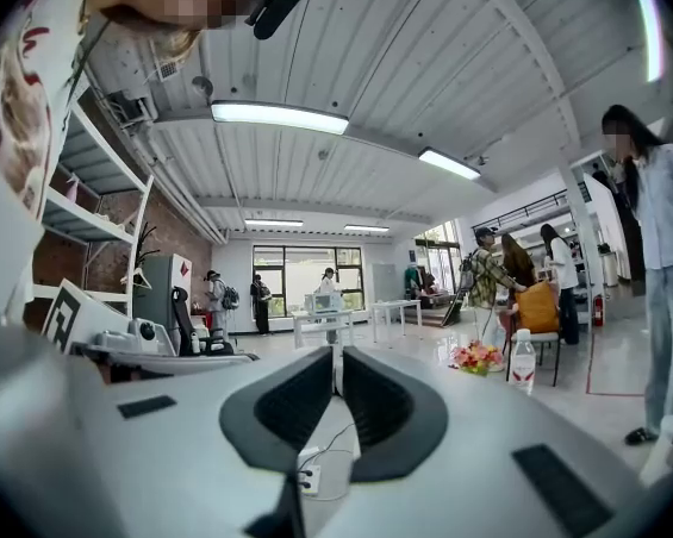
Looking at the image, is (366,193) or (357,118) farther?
(366,193)

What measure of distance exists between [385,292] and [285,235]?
3.500 meters

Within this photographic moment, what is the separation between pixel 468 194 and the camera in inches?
128.25

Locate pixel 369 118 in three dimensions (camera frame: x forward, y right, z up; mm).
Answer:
(1652, 384, 1720)

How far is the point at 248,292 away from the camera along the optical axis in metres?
4.730

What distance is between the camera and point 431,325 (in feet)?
13.805

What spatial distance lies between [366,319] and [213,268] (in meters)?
4.656

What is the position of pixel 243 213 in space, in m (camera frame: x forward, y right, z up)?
(3.599, -2.057, 1.206)

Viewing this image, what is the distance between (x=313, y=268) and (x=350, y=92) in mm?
4476

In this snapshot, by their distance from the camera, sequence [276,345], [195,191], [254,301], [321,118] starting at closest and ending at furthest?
[321,118]
[195,191]
[276,345]
[254,301]

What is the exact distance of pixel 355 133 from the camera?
5.683 feet

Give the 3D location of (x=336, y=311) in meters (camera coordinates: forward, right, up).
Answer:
(2.468, 0.000, -0.588)

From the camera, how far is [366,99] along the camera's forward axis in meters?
1.406

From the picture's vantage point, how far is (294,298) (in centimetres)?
508.9

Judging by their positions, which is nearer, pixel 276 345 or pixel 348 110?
pixel 348 110

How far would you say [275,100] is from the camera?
1342 mm

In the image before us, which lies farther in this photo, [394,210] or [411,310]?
[411,310]

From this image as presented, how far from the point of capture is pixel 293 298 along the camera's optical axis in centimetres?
508.3

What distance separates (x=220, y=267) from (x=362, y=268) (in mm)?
4136

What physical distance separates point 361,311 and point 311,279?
1783 mm

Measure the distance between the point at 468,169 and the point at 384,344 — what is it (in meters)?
3.200

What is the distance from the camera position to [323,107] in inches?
58.95

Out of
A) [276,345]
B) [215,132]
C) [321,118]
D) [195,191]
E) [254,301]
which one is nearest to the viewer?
[321,118]
